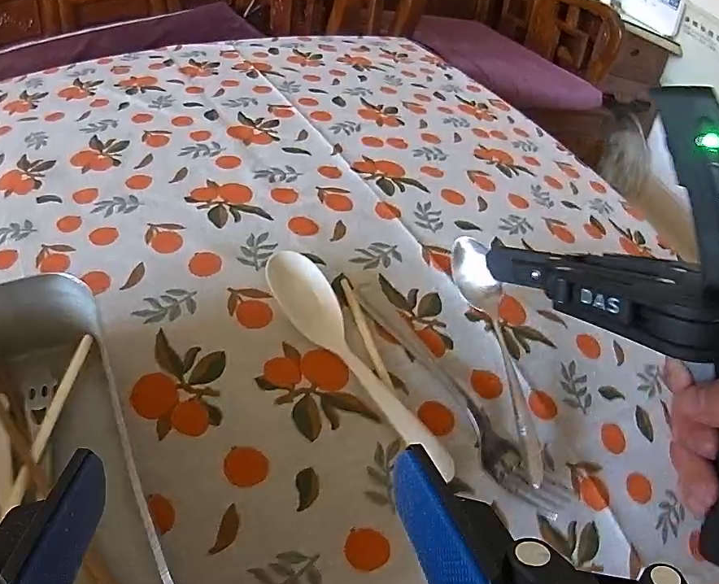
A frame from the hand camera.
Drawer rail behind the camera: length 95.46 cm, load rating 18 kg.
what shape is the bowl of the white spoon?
oval

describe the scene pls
Some cutlery and a chopstick lie on a covered dining table beside a metal tray holding more utensils, with grippers in view and wooden seats behind.

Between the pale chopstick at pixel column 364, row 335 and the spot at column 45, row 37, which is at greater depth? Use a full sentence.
As for the pale chopstick at pixel column 364, row 335 and the spot at column 45, row 37, the farther away is the spot at column 45, row 37.

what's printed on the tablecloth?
It has a print of orange fruits and leaves on a pale background.

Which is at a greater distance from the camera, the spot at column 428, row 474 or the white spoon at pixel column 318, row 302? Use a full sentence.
Ranking the spot at column 428, row 474 and the white spoon at pixel column 318, row 302 by depth, the farther comes out as the white spoon at pixel column 318, row 302.

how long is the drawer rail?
95.46 cm

